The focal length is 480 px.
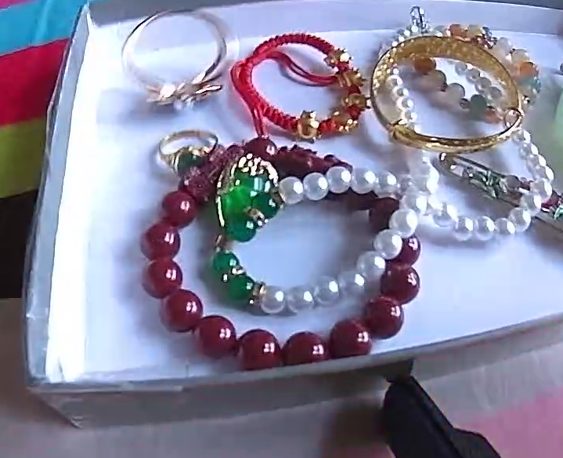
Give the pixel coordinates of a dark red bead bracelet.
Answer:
[286, 346]

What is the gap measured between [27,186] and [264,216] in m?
0.09

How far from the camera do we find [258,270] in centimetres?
13.9

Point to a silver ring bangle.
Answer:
(177, 48)

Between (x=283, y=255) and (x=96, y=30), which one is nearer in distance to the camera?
(x=283, y=255)

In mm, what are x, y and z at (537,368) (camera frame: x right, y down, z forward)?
(77, 39, 123)

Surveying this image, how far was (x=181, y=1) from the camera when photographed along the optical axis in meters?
0.20

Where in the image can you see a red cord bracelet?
(283,79)

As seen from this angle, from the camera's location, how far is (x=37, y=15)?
244 millimetres

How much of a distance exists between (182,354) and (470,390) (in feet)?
0.26

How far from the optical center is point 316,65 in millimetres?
200

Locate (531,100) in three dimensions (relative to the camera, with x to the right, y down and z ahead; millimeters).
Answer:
(114, -56, 191)

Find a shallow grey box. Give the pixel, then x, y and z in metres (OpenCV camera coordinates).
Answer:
[59, 173], at (-0.065, -0.017, 0.132)

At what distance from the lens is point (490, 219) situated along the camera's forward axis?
0.15 m

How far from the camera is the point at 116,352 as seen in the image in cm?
12.3

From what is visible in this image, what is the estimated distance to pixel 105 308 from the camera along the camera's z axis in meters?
0.13

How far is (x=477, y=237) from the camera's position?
14.5cm

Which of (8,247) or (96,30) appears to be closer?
(8,247)

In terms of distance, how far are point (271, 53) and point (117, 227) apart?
10.6 cm

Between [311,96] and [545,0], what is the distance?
16.6 cm

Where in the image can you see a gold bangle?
(443, 138)

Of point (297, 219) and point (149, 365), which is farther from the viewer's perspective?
point (297, 219)
